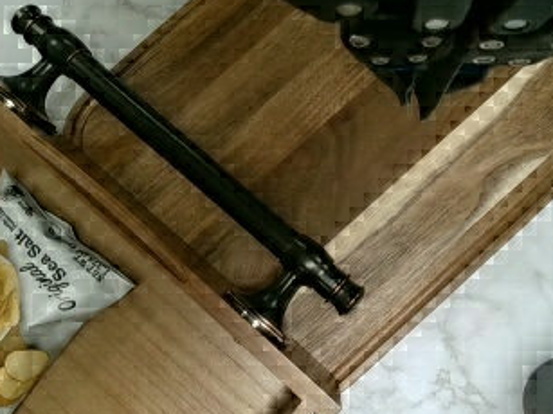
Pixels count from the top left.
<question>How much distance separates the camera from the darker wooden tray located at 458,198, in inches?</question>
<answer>17 in</answer>
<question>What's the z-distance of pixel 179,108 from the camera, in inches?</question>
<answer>18 in</answer>
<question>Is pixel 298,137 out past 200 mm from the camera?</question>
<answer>Yes</answer>
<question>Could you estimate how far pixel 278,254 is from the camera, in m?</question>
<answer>0.36 m</answer>
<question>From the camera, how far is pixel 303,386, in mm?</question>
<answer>319 mm</answer>
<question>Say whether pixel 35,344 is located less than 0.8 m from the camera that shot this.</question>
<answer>Yes</answer>
